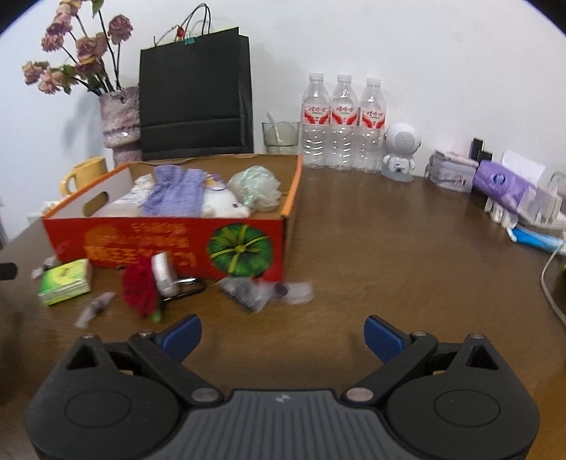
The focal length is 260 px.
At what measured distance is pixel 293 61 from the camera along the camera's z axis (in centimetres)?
48.5

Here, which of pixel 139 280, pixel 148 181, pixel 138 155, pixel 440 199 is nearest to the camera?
pixel 139 280

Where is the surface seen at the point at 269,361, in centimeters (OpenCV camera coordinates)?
(-1.1, 7.7, 17.9)

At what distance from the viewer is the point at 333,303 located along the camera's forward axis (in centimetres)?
22.8

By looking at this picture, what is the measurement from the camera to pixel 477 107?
1.501 ft

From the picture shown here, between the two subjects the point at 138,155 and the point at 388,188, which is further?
the point at 138,155

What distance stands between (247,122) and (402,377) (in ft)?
1.892

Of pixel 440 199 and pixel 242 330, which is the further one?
pixel 440 199

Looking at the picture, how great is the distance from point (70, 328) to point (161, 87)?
0.512 m

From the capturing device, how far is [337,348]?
188 mm

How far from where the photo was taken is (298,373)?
0.170 meters

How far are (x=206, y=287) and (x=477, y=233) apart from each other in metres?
0.411

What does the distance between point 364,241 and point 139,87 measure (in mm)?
575

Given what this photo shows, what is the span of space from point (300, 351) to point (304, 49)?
0.609m

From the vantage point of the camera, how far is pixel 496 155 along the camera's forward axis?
1.681 ft

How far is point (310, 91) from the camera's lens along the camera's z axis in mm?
499

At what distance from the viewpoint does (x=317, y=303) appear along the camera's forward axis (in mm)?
228

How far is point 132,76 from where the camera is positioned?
0.514 meters

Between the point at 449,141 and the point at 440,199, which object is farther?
the point at 449,141

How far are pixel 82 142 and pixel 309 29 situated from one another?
2.548ft

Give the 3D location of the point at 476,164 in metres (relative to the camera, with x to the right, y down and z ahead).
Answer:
(0.462, -0.216, 0.480)

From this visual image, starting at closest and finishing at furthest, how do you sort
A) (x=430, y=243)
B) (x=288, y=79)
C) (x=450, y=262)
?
(x=450, y=262) < (x=430, y=243) < (x=288, y=79)

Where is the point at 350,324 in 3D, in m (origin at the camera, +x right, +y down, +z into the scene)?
(0.055, 0.058, 0.208)
